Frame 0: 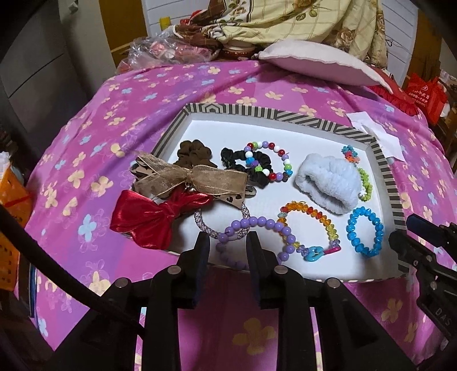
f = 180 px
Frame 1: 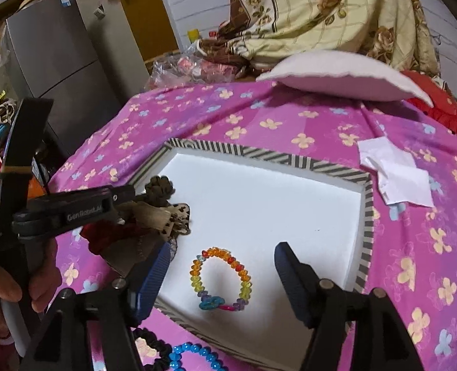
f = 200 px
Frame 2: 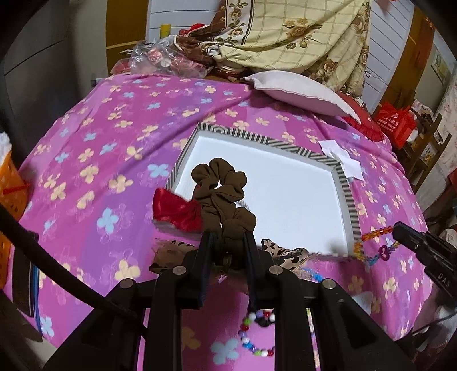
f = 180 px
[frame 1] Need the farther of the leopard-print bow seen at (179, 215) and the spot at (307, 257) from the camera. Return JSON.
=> {"answer": "leopard-print bow seen at (179, 215)"}
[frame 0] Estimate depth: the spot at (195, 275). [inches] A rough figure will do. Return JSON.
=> {"answer_in": 3}
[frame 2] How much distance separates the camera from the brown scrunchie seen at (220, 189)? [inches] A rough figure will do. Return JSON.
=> {"answer_in": 5}
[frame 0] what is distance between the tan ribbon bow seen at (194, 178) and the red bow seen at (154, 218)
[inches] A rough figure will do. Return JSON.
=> {"answer_in": 2}
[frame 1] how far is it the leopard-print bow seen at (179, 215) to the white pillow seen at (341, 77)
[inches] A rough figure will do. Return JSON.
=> {"answer_in": 16}
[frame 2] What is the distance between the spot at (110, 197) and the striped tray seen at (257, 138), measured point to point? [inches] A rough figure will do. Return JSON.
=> {"answer_in": 12}
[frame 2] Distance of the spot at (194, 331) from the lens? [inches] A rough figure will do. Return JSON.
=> {"answer_in": 6}
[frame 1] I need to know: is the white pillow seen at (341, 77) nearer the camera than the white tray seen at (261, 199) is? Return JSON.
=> {"answer": false}
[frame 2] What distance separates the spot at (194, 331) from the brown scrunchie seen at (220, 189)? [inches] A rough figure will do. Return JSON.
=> {"answer_in": 7}
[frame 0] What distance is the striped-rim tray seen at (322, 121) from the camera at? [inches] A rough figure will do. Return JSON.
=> {"answer_in": 9}
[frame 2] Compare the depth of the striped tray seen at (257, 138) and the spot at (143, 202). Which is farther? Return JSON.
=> {"answer": "striped tray seen at (257, 138)"}
